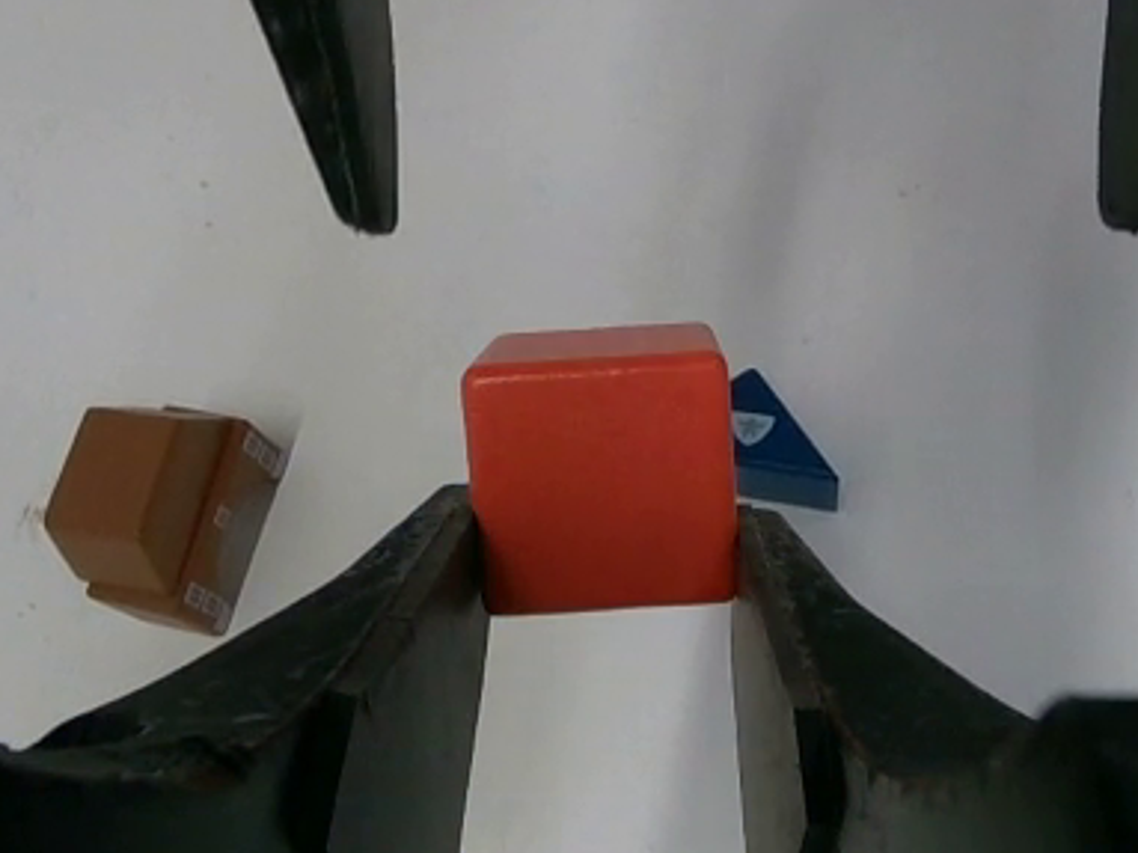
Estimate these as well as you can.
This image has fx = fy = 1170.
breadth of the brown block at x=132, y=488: 3.7 cm.
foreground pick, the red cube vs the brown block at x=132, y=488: The red cube.
